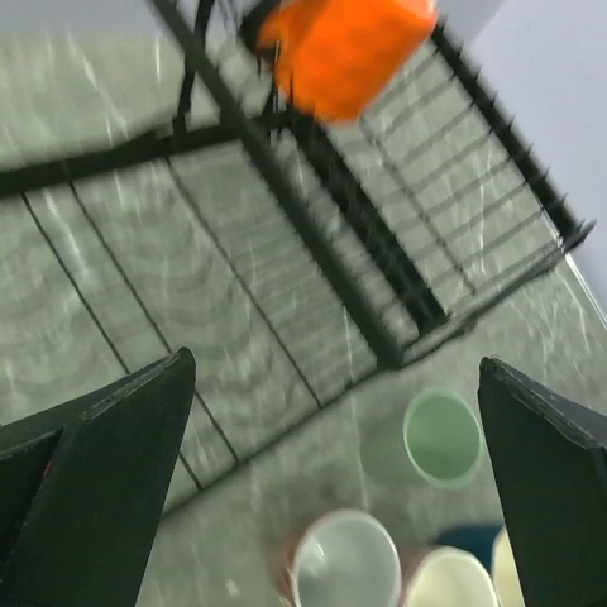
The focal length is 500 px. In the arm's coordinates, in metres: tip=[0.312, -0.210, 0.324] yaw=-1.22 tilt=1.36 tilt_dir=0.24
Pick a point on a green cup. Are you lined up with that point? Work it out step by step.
Green cup: pixel (428, 443)
Where the gripper would land if lowered straight down: (170, 475)
Error right in the image ≈ 0.219 m
Error up in the image ≈ 0.041 m
Image right, in the arm's axes = (cos(yaw), sin(yaw)) = (cos(-1.22), sin(-1.22)) = (0.344, -0.939)
Image up, in the arm's axes = (-sin(yaw), cos(yaw)) = (0.939, 0.344)
Move = error right × image right + error up × image up = 0.219 × (0.344, -0.939) + 0.041 × (0.939, 0.344) = (0.114, -0.192) m
Target = tip + move = (0.312, -0.210) + (0.114, -0.192) = (0.426, -0.402) m
Distance to move = √(0.114² + (-0.192)²) = 0.223 m
Lined up (within 0.02 m)? 0.223 ≥ 0.02, so no
